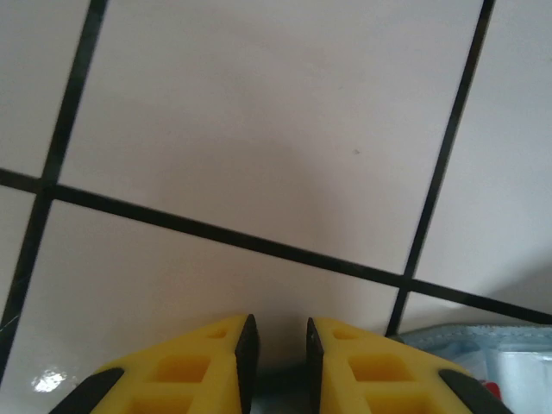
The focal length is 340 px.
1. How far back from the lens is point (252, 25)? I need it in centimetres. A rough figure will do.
about 9 centimetres
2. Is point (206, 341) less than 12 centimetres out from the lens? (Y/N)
Y
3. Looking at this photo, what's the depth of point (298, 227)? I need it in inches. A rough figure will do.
about 4 inches
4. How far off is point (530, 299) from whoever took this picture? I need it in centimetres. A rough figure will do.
about 11 centimetres
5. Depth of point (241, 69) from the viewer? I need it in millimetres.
about 88 millimetres
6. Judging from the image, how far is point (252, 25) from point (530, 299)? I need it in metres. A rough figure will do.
about 0.12 metres
